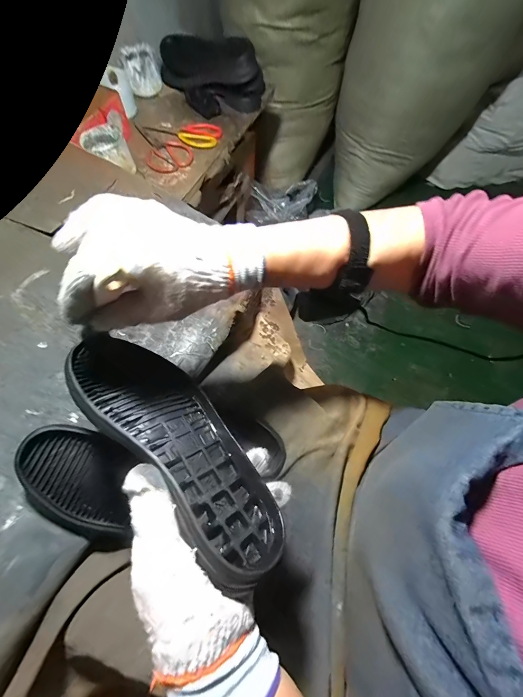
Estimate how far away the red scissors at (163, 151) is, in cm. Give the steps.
Edges: (134, 123), (190, 166)
Real size across the line of sight ≈ 17.5 cm
Size in pixels = sqrt((190 - 134)^2 + (166 - 123)^2) = 71 px
Focal length ≈ 290 px
Distance = focal length * real size / size in pixels = 290 * 17.5 / 71 = 71.5 cm
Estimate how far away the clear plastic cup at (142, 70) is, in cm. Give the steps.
Edges: (135, 43), (150, 97)
Real size across the line of sight ≈ 15.7 cm
Size in pixels = sqrt((150 - 135)^2 + (97 - 43)^2) = 56 px
Distance = focal length * real size / size in pixels = 290 * 15.7 / 56 = 81.3 cm
